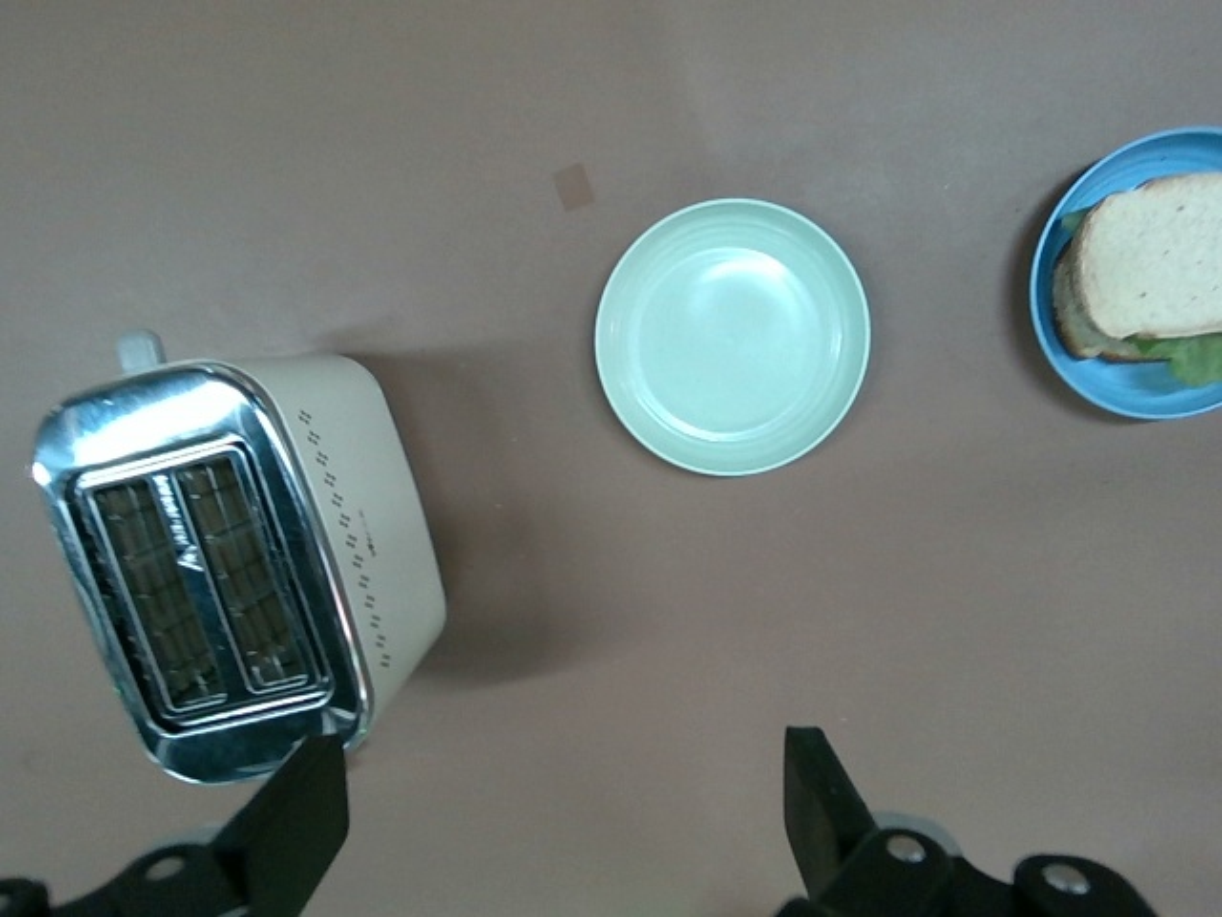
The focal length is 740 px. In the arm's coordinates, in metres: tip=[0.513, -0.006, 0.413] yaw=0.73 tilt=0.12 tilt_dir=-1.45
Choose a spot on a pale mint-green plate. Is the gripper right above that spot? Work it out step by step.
Pale mint-green plate: at (732, 329)
Where the gripper would land: (640, 446)
Error right in the picture ≈ 0.069 m
Error up in the picture ≈ 0.088 m
Picture right, in the arm's axes = (cos(yaw), sin(yaw)) = (cos(0.73), sin(0.73)) = (0.745, 0.667)
Picture up, in the arm's axes = (-sin(yaw), cos(yaw)) = (-0.667, 0.745)
Move = error right × picture right + error up × picture up = 0.069 × (0.745, 0.667) + 0.088 × (-0.667, 0.745) = (-0.007, 0.112) m
New position = tip + move = (0.513, -0.006) + (-0.007, 0.112) = (0.506, 0.106) m
Length of the move = √((-0.007)² + 0.112²) = 0.112 m
Lined up (within 0.02 m)? 0.112 ≥ 0.02, so no
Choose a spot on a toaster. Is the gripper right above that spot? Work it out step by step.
Toaster: at (239, 526)
Where the gripper would land: (640, 446)
Error right in the picture ≈ -0.235 m
Error up in the picture ≈ -0.021 m
Picture right, in the arm's axes = (cos(yaw), sin(yaw)) = (cos(0.73), sin(0.73)) = (0.745, 0.667)
Picture up, in the arm's axes = (-sin(yaw), cos(yaw)) = (-0.667, 0.745)
Move = error right × picture right + error up × picture up = -0.235 × (0.745, 0.667) + (-0.021) × (-0.667, 0.745) = (-0.161, -0.172) m
New position = tip + move = (0.513, -0.006) + (-0.161, -0.172) = (0.352, -0.178) m
Length of the move = √((-0.161)² + (-0.172)²) = 0.236 m
Lined up (within 0.02 m)? 0.236 ≥ 0.02, so no
